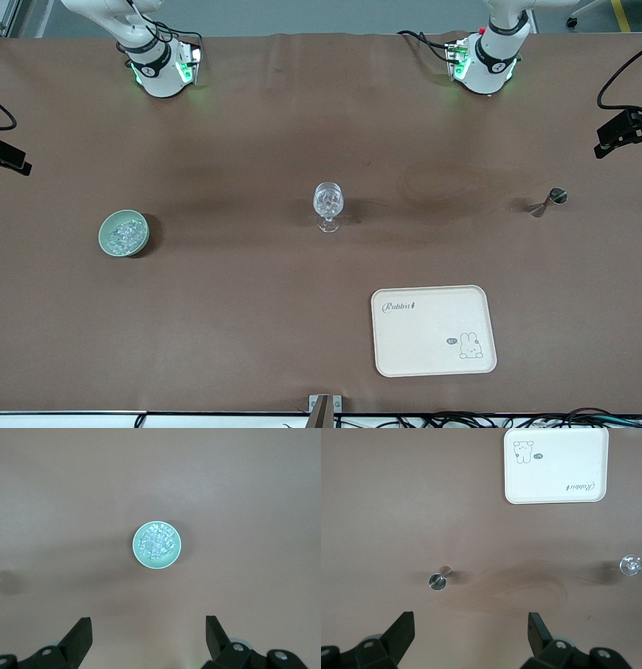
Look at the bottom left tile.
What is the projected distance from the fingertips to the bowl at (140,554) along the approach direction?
Around 40.6 centimetres.
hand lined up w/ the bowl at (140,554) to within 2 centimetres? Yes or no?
No.
